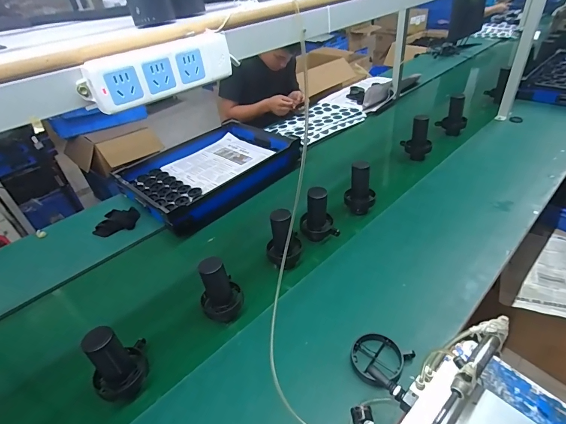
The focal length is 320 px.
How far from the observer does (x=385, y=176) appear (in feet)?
6.54

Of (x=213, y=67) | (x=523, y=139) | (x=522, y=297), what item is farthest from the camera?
(x=523, y=139)

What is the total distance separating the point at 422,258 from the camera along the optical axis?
827mm

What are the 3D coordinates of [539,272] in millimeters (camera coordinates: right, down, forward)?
(953, 224, 1198)

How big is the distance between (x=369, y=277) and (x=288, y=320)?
22.8 cm

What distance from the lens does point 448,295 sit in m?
0.74

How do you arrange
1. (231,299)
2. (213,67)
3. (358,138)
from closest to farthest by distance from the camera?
(213,67), (231,299), (358,138)

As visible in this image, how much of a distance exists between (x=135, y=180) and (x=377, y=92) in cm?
131.4

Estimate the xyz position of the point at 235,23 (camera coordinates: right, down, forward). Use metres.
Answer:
(-0.067, -0.267, 0.455)

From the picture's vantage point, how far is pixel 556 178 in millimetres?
1052

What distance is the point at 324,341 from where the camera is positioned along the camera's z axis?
2.260ft

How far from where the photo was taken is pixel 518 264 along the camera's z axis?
4.053ft

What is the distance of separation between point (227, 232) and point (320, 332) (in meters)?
0.47

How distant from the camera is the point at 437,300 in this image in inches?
28.69

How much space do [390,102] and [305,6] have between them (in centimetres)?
141.5

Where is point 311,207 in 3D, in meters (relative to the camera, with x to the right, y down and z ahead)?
(0.079, -0.013, 0.906)

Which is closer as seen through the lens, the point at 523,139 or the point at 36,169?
the point at 523,139

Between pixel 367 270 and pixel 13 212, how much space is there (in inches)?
96.91

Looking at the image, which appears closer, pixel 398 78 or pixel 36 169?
pixel 398 78

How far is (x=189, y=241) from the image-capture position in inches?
39.89

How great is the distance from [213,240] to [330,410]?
23.12 inches

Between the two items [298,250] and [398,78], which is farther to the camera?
[398,78]
